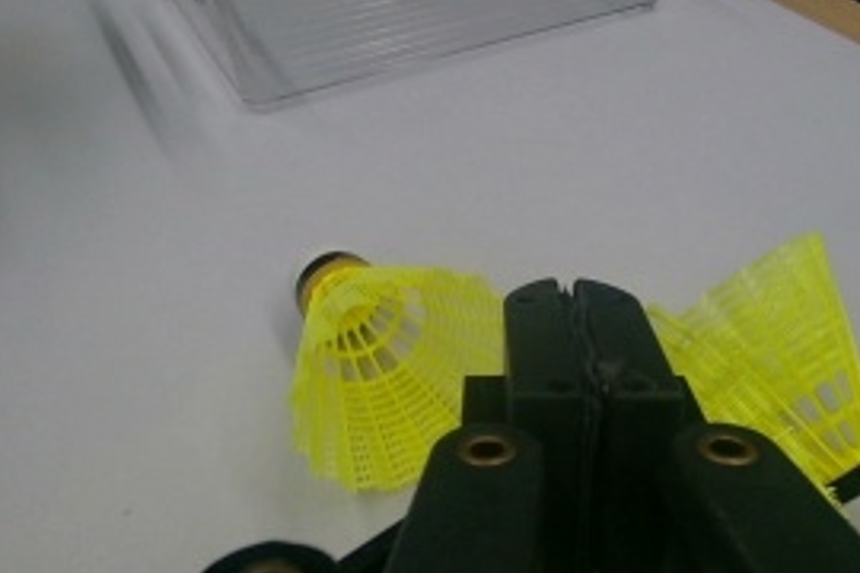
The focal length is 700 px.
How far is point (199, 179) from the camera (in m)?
0.28
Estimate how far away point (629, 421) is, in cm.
7.9
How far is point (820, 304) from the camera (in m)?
0.18
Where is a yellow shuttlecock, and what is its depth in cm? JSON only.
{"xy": [402, 323], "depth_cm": 21.6}
